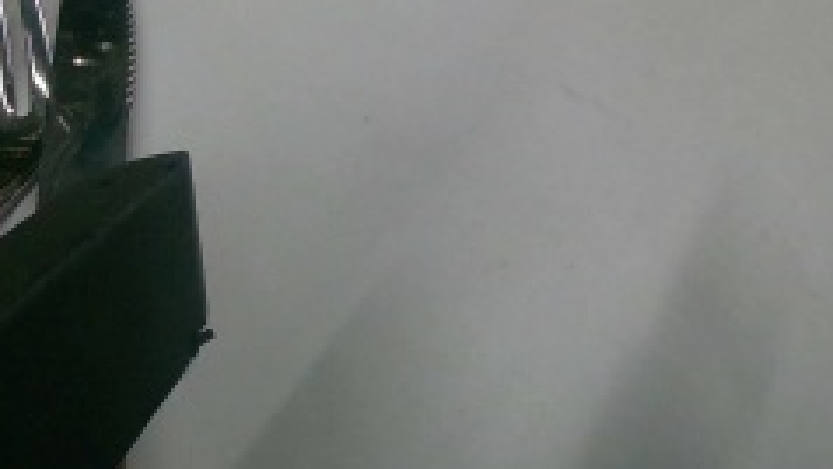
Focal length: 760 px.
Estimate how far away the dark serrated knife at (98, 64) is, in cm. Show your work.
Real span: about 1.6 cm
Edges: (52, 60), (136, 69)
Span in the image = sqrt((136 - 52)^2 + (69 - 60)^2) = 84 px
Depth = focal length * real span / span in the image = 760 * 1.6 / 84 = 14.5 cm
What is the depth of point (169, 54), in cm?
15.3
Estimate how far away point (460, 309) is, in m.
0.13
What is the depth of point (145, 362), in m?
0.08
